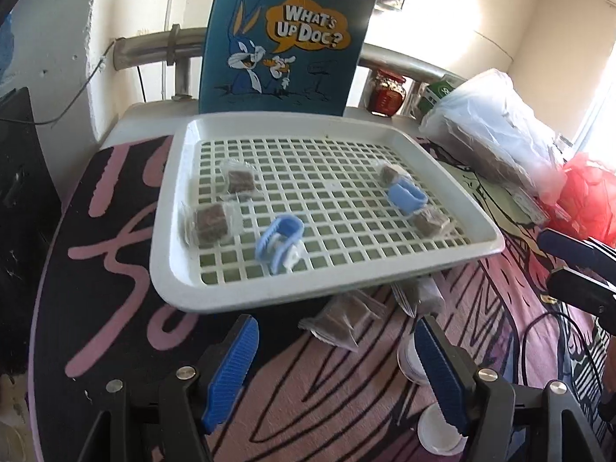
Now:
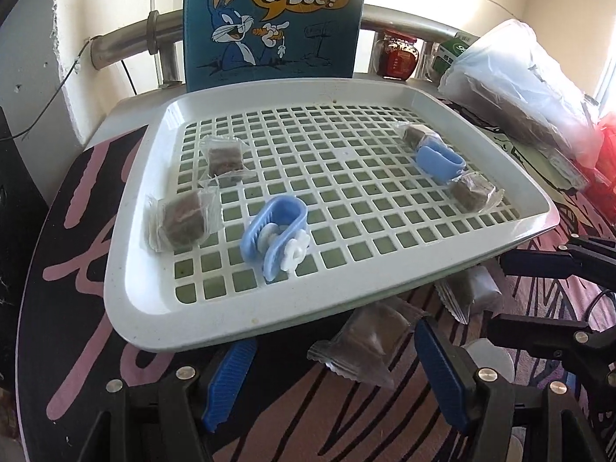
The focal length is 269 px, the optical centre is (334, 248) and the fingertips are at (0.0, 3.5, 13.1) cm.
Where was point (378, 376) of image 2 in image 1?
[348, 344]
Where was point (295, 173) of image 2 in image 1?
[293, 197]
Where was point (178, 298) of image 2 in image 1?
[203, 281]
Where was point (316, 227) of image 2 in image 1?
[307, 240]
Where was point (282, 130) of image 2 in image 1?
[283, 159]
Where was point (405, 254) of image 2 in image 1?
[370, 263]
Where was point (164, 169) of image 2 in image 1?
[187, 180]
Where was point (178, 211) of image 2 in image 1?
[208, 217]
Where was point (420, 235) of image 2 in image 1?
[383, 252]
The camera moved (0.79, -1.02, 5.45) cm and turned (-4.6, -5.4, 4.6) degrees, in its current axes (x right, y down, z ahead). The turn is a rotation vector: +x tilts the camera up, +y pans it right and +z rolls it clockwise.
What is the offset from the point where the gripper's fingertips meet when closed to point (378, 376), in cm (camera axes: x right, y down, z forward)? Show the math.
Match in image 1: (348, 344)
Lens distortion: too large to triangulate
Depth: about 10.8 cm
Right of the camera: about 1.9 cm
Down from the camera: about 5.6 cm
From the fingertips = (right, down, depth) - fingertips = (1.9, 5.6, 10.8) - (0.0, 3.5, 13.1) = (1.9, 2.1, -2.3) cm
Between the fingers? maybe
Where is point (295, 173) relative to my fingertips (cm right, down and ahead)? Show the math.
Match in image 1: (293, 197)
Lens distortion: small
Corrected for the turn = (293, 197) rotated by (4.6, 5.4, -4.6) degrees = (313, 177)
Shift in x = 313 - 295 = 18 px
Pixels from centre = 313 - 334 = -21 px
Depth = (focal length * move right - pixels from centre * move ahead) / shift = (269 * 0.79 - (-21) * 5.45) / 18 = (212.51 - (-114.45)) / 18 = 326.96 / 18 = 18.2 cm
Right of the camera: about -2.7 cm
Down from the camera: about -5.3 cm
From the fingertips = (right, down, depth) - fingertips = (-2.7, -5.3, 18.2) - (0.0, 3.5, 13.1) = (-2.7, -8.8, 5.1) cm
Between the fingers? no
